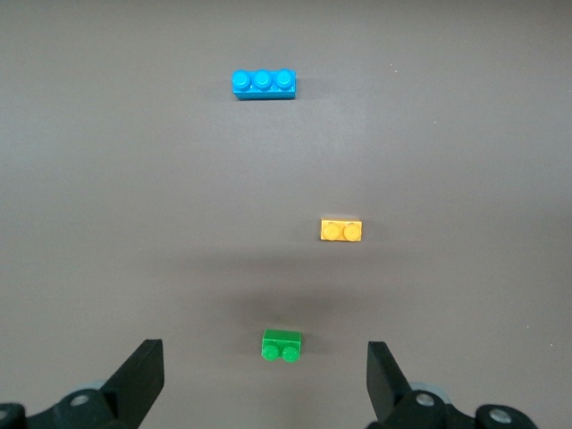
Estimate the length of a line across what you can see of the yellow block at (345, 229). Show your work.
Physical span ≈ 6.2 cm
Opposite edges: (321, 229), (361, 229)
Span in pixels = 361 − 321 = 40 px
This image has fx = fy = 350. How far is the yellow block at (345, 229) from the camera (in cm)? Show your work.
Depth = focal length × physical span / span in pixels = 350 × 6.2 / 40 = 54.2 cm
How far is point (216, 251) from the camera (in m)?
0.587
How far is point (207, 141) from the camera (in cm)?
56.5
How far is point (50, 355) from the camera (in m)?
0.619
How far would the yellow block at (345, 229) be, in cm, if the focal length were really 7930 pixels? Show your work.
Depth = focal length × physical span / span in pixels = 7930 × 6.2 / 40 = 1229.2 cm
